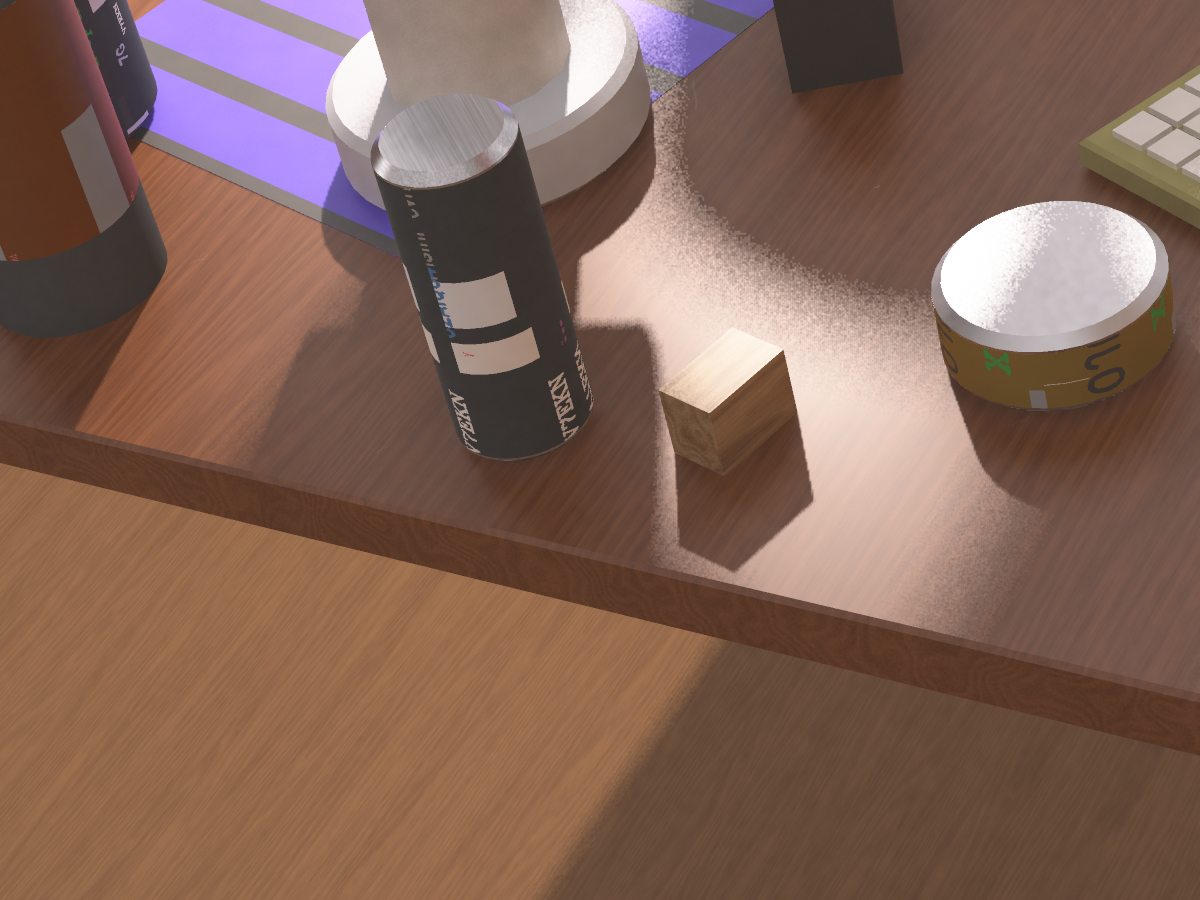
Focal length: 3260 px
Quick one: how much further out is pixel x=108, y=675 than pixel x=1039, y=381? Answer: 1.087m
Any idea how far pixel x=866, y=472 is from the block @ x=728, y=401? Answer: 0.055m
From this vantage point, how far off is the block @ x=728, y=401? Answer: 1.158m
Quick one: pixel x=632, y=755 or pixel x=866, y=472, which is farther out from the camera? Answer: pixel x=632, y=755
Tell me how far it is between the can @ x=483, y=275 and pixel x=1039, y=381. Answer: 0.199m
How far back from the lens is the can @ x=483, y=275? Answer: 1.142m
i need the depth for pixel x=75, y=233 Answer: 1.294m
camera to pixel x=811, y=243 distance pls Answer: 1.265m
